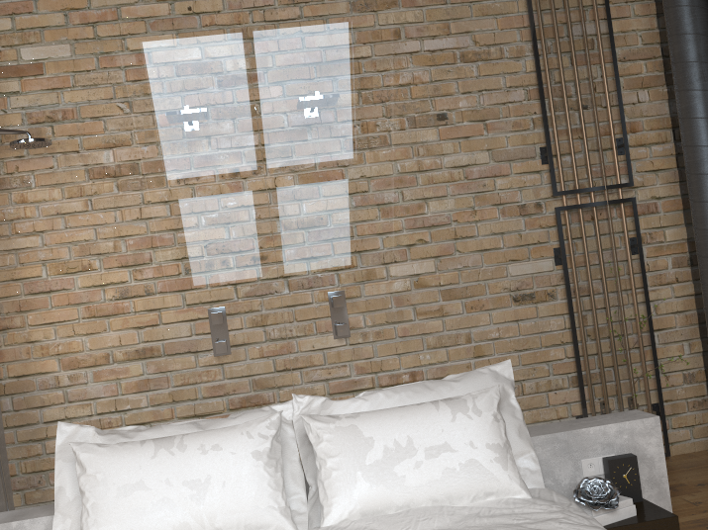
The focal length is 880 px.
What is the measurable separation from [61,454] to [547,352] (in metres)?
1.94

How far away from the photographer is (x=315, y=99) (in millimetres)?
3553

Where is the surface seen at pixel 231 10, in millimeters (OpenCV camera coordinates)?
(-490, -1016, 3523)

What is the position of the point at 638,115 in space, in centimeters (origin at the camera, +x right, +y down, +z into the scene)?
(156, -82, 484)

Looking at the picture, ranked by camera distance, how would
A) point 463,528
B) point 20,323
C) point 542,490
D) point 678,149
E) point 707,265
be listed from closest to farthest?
point 463,528 → point 542,490 → point 20,323 → point 707,265 → point 678,149

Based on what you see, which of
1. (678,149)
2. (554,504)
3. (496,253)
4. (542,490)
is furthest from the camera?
(678,149)

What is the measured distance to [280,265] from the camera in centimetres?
351

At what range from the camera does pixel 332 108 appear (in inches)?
140

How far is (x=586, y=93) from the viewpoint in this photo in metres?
3.70

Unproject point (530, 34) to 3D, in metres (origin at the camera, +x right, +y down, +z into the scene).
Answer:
(0.73, -0.96, 3.68)

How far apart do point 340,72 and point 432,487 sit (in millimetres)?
1690

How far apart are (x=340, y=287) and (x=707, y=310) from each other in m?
1.89

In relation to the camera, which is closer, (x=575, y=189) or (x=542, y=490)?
(x=542, y=490)

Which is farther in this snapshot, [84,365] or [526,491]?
[84,365]

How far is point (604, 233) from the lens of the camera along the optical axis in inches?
145

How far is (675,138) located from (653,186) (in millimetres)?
286

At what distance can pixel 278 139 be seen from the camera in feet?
11.6

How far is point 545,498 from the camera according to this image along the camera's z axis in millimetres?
3005

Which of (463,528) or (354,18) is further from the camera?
(354,18)

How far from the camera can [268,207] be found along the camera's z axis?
11.5 ft

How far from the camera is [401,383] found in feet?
11.7

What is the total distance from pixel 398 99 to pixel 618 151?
66.2 inches

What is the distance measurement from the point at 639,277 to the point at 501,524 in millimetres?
2484
